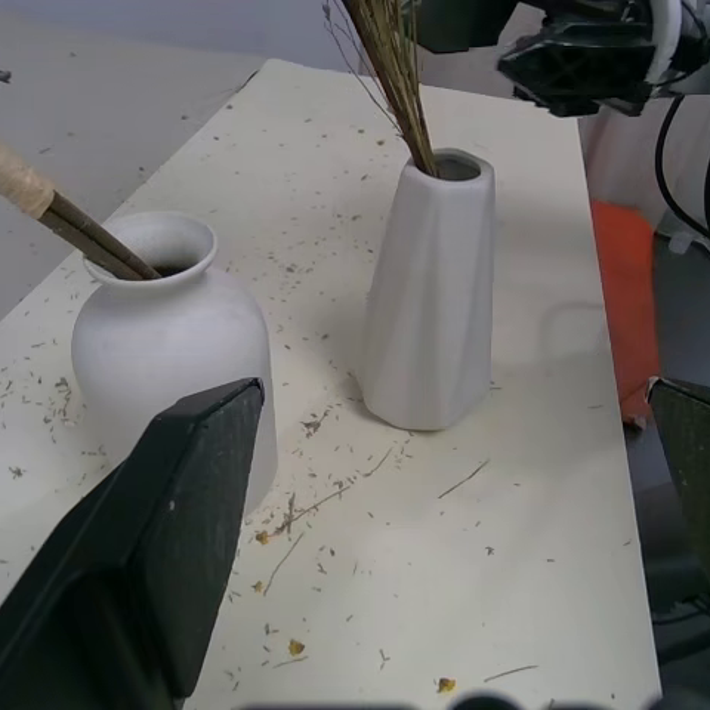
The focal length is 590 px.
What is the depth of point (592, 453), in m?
0.333
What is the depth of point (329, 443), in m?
0.320
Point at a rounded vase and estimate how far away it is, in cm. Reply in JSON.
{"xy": [169, 348], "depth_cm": 20.6}
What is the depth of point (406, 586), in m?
0.267
